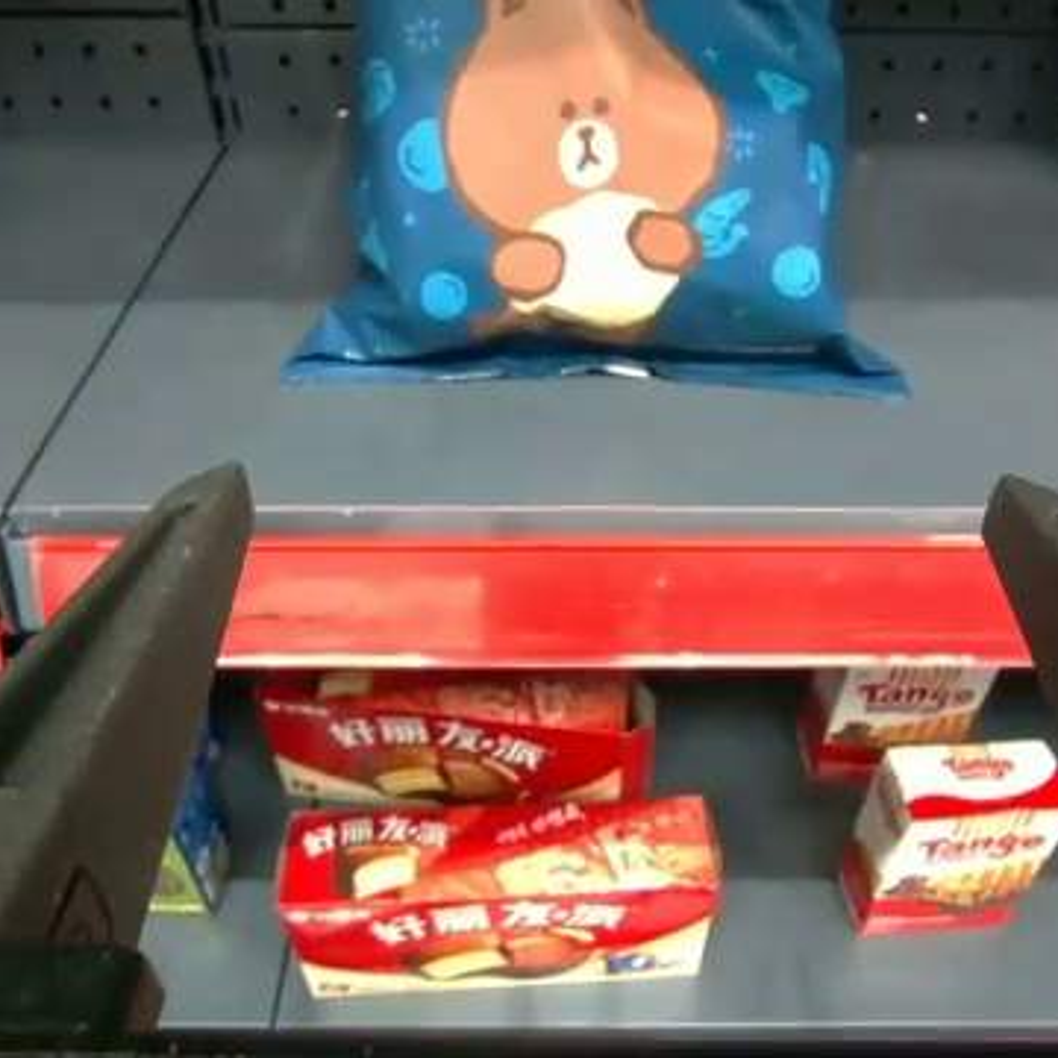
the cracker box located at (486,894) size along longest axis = 23.1 centimetres
